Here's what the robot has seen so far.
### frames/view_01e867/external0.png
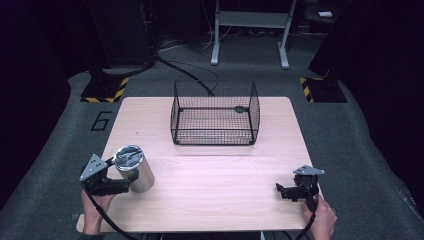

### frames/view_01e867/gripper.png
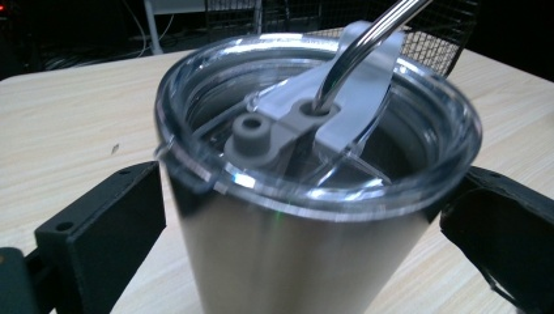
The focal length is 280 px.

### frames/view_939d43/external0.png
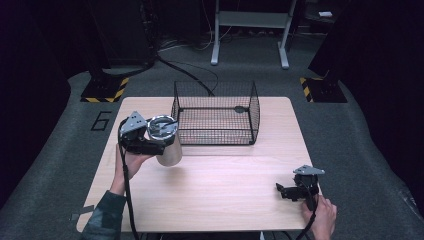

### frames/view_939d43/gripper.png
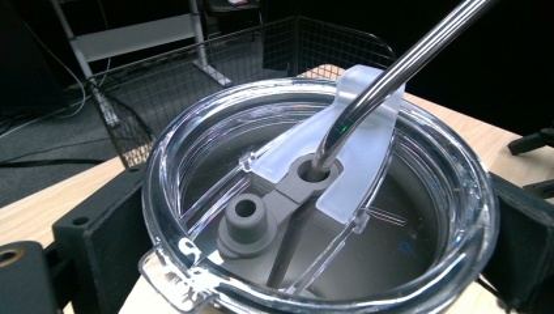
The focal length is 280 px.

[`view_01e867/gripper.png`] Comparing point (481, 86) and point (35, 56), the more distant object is point (35, 56).
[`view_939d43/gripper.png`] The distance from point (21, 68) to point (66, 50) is 33 cm.
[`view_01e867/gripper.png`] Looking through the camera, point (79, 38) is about 161 cm away.
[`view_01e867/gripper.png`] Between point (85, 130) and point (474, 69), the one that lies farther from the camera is point (474, 69).
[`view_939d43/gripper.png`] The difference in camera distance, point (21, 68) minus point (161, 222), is 129 cm.
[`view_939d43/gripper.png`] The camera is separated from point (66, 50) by 163 cm.
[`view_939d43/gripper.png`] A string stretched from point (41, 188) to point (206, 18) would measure 157 cm.
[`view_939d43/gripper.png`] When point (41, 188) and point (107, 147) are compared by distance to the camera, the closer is point (41, 188).
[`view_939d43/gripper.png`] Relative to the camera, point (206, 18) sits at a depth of 214 cm.
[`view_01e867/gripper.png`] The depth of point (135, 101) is 36 cm.
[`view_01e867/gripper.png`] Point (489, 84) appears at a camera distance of 48 cm.
